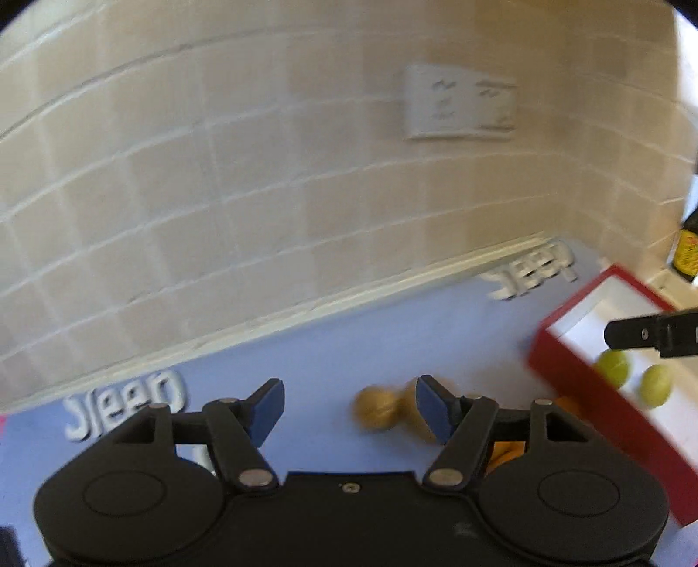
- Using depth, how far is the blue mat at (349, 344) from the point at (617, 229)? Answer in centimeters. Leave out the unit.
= 43.4
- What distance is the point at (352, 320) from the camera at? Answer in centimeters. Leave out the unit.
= 38.5
